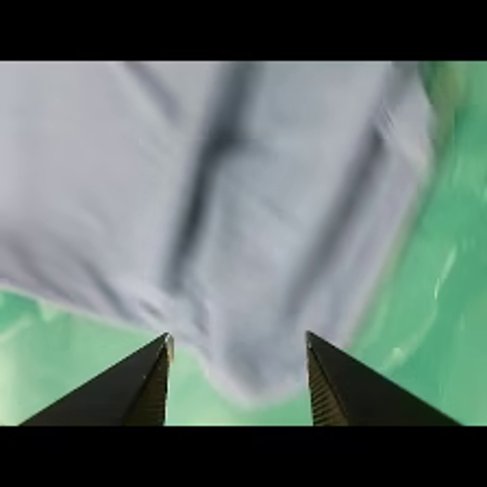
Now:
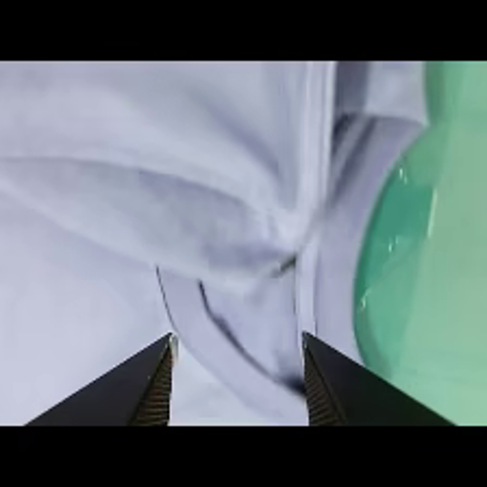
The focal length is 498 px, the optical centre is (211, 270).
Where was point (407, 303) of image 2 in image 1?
out of view
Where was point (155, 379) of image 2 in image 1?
on the gripper
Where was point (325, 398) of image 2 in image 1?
on the gripper
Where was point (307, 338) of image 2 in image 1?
on the gripper
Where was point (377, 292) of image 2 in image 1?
out of view
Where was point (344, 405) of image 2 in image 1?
on the gripper
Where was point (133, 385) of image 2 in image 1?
on the gripper
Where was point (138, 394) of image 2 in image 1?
on the gripper
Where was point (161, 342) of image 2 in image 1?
on the gripper
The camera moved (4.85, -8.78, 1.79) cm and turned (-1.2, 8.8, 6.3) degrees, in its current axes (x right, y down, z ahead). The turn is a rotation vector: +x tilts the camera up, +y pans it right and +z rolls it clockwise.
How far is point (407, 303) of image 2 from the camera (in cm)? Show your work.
Same point in image 1: out of view, so can't triangulate
Depth by eye: about 26.9 cm
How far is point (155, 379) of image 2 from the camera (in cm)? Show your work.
Same point in image 1: it moves with the camera, so can't triangulate
Depth by eye: about 13.9 cm
